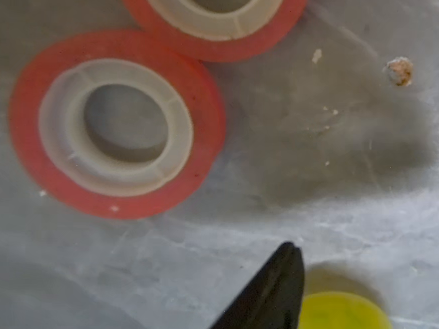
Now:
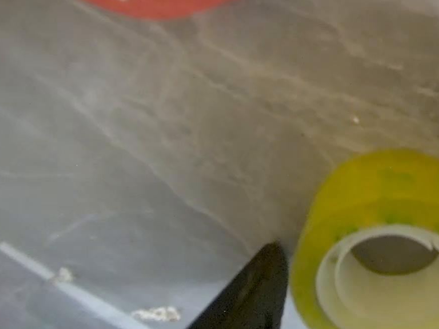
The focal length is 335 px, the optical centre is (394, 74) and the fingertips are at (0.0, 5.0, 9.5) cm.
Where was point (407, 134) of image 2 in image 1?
[315, 253]
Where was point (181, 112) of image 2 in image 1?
[151, 266]
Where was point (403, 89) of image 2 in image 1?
[308, 225]
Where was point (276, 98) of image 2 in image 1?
[221, 246]
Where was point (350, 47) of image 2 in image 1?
[270, 206]
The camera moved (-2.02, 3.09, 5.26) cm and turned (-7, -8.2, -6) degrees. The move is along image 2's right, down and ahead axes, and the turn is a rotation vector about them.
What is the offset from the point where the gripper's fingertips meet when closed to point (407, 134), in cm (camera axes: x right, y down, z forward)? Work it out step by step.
In image 1: (315, 253)
Lens distortion: small, but non-square pixels can throw off triangulation
Estimated depth ≈ 8.3 cm
Right of the camera = (x - centre x) · depth / focal length = (407 - 394) · 8.3 / 335 = 0.3 cm
Down from the camera = (y - centre y) · depth / focal length = (134 - 74) · 8.3 / 335 = 1.5 cm
From the fingertips = (right, down, depth) - fingertips = (0.3, 1.5, 8.3) - (0.0, 5.0, 9.5) = (0.3, -3.5, -1.2) cm
Between the fingers? no
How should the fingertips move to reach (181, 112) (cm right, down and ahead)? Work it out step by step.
In image 1: (151, 266)
Lens distortion: small, but non-square pixels can throw off triangulation
Estimated depth ≈ 8.2 cm
Right of the camera = (x - centre x) · depth / focal length = (181 - 394) · 8.2 / 335 = -5.2 cm
Down from the camera = (y - centre y) · depth / focal length = (112 - 74) · 8.2 / 335 = 0.9 cm
From the fingertips = (right, down, depth) - fingertips = (-5.2, 0.9, 8.2) - (0.0, 5.0, 9.5) = (-5.2, -4.1, -1.3) cm
Between the fingers? no
